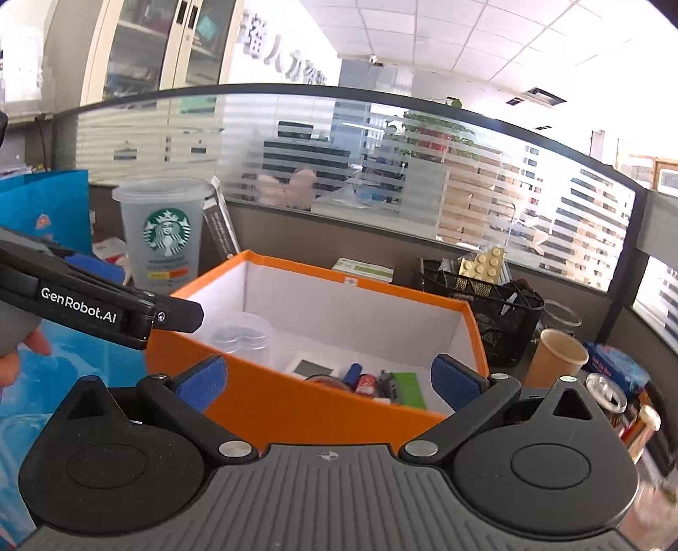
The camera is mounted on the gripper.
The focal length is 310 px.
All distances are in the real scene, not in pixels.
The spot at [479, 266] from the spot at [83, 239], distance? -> ~29.8 in
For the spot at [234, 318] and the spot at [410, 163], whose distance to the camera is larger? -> the spot at [410, 163]
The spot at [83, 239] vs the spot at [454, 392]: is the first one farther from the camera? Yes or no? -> yes
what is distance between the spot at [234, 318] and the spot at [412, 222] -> ~12.9 in
